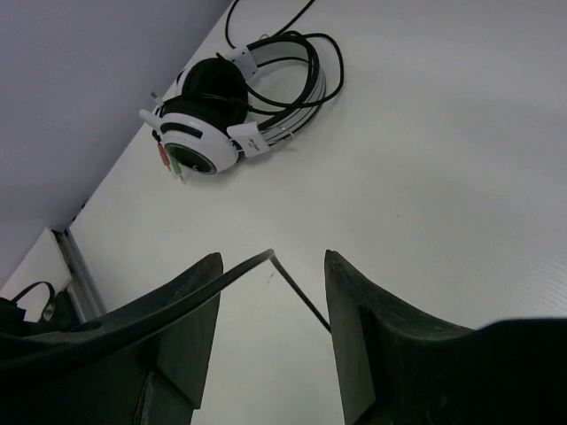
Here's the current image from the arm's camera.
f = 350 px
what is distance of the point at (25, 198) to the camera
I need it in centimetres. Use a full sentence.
Looking through the camera, the point at (25, 198) is about 62.3 centimetres away.
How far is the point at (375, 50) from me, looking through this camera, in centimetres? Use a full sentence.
From the look of it, the point at (375, 50) is 39.3 centimetres from the camera.
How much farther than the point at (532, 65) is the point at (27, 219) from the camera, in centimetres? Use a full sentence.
With the point at (532, 65) set to zero depth, the point at (27, 219) sits at 34.9 centimetres.
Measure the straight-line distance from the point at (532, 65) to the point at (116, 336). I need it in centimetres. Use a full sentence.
The actual distance between the point at (532, 65) and the point at (116, 336) is close to 36.1 centimetres.
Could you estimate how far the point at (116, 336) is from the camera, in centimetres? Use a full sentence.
The photo places the point at (116, 336) at a depth of 6.4 centimetres.
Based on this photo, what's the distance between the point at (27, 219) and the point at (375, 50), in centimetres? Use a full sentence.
The straight-line distance between the point at (27, 219) and the point at (375, 50) is 65.7 centimetres.
